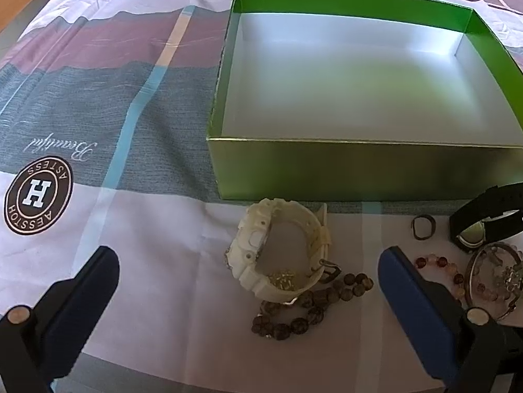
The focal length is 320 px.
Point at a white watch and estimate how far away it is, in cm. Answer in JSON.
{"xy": [254, 227], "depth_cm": 18.5}
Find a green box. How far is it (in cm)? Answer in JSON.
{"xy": [346, 93], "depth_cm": 29.3}
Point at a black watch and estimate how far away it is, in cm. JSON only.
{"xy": [500, 213], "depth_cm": 16.3}
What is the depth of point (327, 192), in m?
0.217
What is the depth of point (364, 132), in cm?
26.5
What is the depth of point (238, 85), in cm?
29.9
